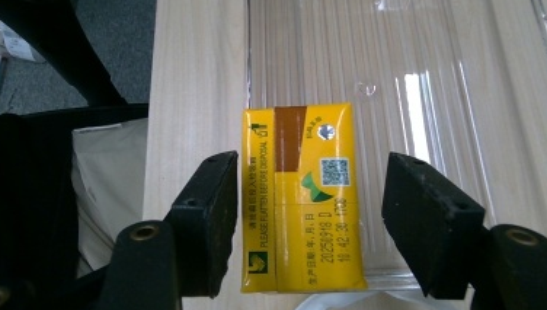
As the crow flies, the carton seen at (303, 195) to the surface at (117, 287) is 0.063 meters.
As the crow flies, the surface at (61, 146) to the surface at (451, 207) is 0.375 meters.
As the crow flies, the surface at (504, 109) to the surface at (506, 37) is 0.062 meters.
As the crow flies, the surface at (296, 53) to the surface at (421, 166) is 0.181 meters.
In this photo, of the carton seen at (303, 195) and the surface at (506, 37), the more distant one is the surface at (506, 37).
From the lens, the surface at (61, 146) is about 0.335 meters away.
